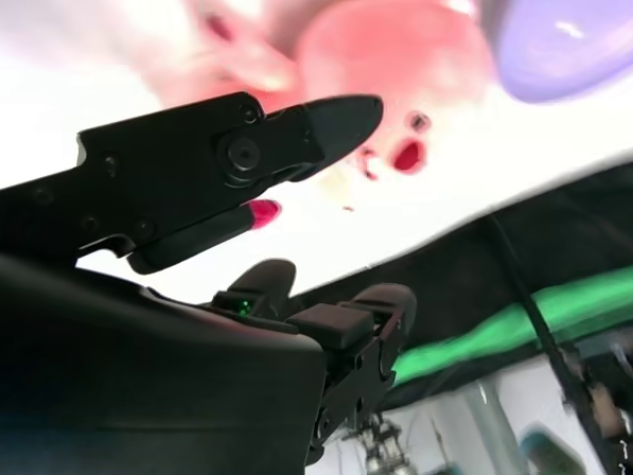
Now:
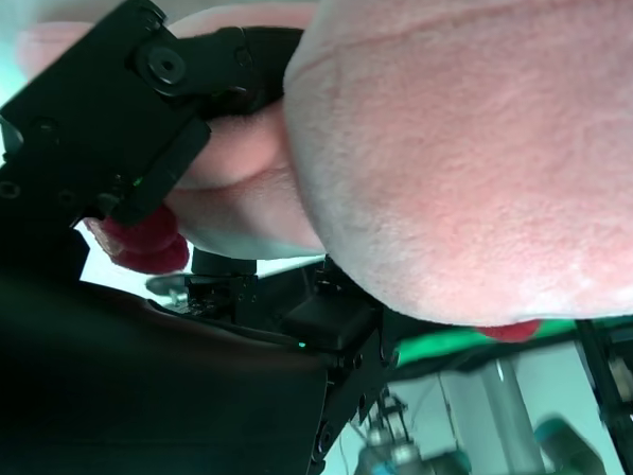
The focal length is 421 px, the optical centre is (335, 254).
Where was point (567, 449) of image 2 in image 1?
[550, 455]
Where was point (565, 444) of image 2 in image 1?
[548, 452]
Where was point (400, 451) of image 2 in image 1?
[398, 471]
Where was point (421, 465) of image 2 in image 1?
out of view
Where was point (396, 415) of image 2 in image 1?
[391, 439]
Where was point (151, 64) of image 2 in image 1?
moved
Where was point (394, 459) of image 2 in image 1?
out of view
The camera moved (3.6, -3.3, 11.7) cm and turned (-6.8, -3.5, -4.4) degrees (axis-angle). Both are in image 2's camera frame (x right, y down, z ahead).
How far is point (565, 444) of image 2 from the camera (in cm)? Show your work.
Match in image 1: (548, 452)
Lens distortion: small
With the camera's turn undone = (548, 452) rotated by (6.8, 3.5, 4.4) degrees = (556, 415)
Disparity in y = 415 − 444 = -29 px
Pixels from centre = 415 − 254 = 161 px
Depth = (focal length × move down − pixels from centre × move ahead) ÷ disparity = (421 × (-3.3) − 161 × 11.7) ÷ (-29) = (-1389.3 − 1883.7) ÷ (-29) = -3273 ÷ (-29) = 112.9 cm
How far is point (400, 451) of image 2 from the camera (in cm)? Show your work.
Match in image 1: (398, 471)
Lens distortion: small
With the camera's turn undone = (398, 471) rotated by (6.8, 3.5, 4.4) degrees = (406, 418)
Disparity in y = 418 − 451 = -33 px
Pixels from centre = 418 − 254 = 164 px
Depth = (focal length × move down − pixels from centre × move ahead) ÷ disparity = (421 × (-3.3) − 164 × 11.7) ÷ (-33) = (-1389.3 − 1918.8) ÷ (-33) = -3308.1 ÷ (-33) = 100.2 cm
